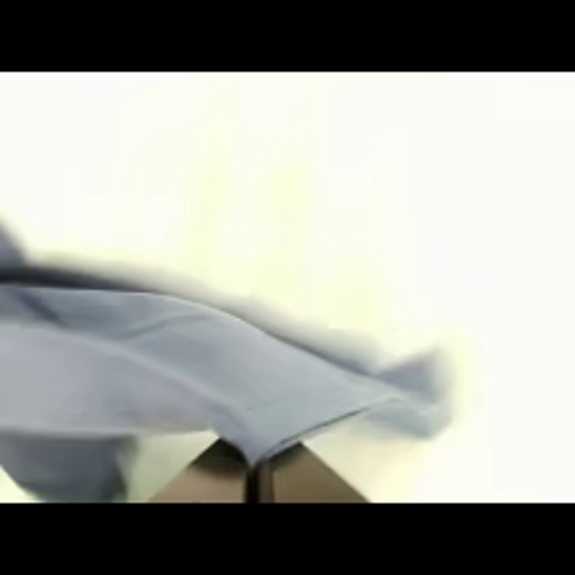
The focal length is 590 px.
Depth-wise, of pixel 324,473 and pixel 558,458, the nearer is pixel 324,473.
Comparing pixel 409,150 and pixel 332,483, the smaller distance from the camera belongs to pixel 332,483.
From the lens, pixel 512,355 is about 42 cm away.
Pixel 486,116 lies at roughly 43 cm from the camera.
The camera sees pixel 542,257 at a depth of 41 cm.
